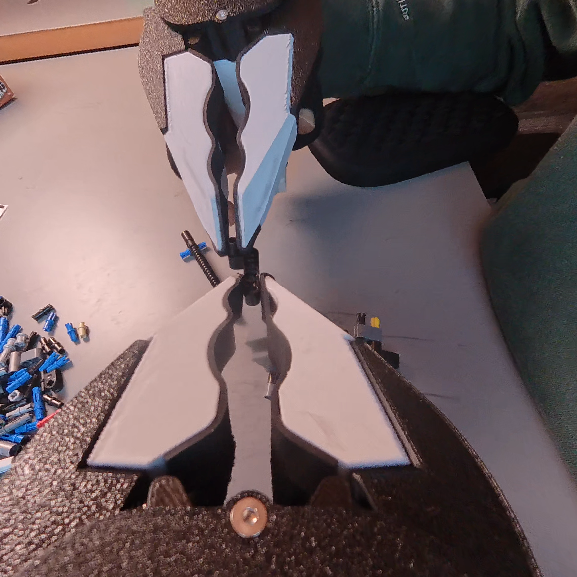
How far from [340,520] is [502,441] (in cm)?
17.2

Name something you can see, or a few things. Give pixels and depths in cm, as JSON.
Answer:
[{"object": "small black pin", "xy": [251, 287], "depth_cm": 14.7}]

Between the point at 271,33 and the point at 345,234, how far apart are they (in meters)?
0.14

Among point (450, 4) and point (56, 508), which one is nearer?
point (56, 508)

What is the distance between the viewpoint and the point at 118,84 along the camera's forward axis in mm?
457

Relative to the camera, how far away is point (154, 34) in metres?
0.17

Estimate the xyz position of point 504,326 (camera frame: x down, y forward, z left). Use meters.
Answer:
(0.025, 0.214, -0.133)

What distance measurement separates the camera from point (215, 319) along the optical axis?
104mm

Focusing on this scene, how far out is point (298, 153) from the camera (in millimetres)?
338

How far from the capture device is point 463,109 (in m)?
0.33

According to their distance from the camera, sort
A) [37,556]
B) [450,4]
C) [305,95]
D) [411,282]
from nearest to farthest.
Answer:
[37,556], [305,95], [411,282], [450,4]

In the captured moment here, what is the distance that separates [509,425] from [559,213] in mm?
123

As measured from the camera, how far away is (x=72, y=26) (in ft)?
1.66

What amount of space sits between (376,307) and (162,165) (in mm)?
267

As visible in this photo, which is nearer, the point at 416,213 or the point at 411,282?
the point at 411,282

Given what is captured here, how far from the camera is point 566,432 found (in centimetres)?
17.3

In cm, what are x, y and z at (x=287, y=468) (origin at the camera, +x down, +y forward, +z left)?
(4.3, 7.3, 0.1)

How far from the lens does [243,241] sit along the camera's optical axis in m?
0.15
